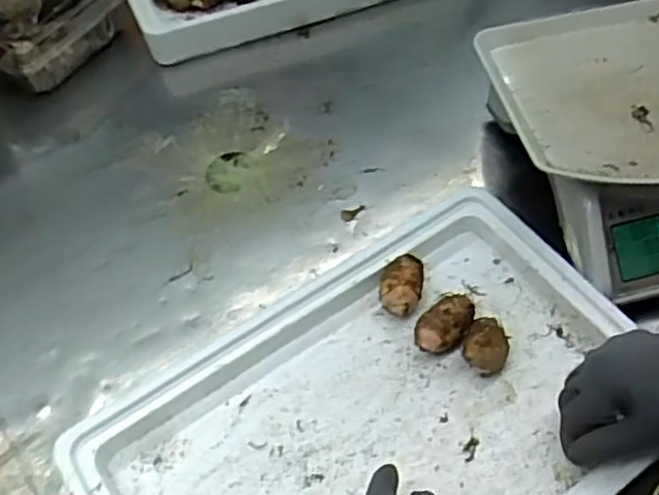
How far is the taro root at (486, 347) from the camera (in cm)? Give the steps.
Edge pixels: (485, 317), (485, 376)
Real size ≈ 5.2 cm
Size in pixels = 376 − 317 = 59 px
Focal length ≈ 710 px
Depth = focal length × real size ÷ size in pixels = 710 × 5.2 ÷ 59 = 62.6 cm
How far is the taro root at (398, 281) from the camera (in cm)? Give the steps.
Edge pixels: (405, 253), (405, 318)
Real size ≈ 6.0 cm
Size in pixels = 318 − 253 = 65 px
Depth = focal length × real size ÷ size in pixels = 710 × 6.0 ÷ 65 = 65.5 cm
